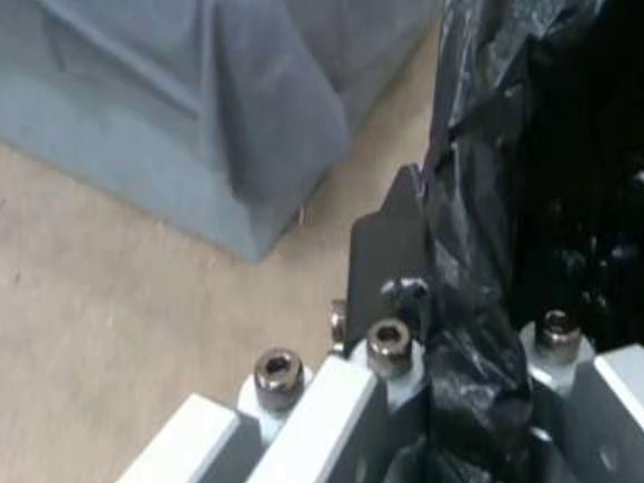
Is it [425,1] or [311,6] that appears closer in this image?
[311,6]

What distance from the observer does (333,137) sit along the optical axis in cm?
55.1

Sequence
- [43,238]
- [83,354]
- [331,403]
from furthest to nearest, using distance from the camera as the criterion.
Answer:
[43,238] → [83,354] → [331,403]

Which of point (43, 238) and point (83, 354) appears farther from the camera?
point (43, 238)

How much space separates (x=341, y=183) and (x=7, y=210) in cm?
46.8

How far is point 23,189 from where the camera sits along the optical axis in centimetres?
82.2

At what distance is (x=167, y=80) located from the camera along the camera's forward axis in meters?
0.531

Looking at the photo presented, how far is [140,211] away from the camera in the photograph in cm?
76.2

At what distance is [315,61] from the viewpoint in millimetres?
561

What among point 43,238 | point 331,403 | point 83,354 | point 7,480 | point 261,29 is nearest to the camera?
point 331,403

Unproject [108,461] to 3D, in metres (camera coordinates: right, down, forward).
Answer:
(-0.203, 0.159, 0.553)

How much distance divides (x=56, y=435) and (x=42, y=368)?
0.078 m

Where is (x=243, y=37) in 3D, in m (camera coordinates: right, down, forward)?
(-0.068, -0.135, 0.490)

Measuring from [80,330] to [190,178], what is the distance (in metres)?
0.180

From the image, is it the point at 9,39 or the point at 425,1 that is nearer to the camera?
the point at 9,39

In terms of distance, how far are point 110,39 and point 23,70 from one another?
254 millimetres

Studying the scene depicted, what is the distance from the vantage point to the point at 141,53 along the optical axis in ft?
1.758

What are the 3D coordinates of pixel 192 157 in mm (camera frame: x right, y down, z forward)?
(-141, -70, 620)

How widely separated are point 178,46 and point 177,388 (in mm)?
262

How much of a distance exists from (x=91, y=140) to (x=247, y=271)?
0.248 meters

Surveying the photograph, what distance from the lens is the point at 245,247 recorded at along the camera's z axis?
670 millimetres

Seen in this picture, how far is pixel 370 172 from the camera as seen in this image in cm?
74.6

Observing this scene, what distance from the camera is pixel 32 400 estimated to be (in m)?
0.607
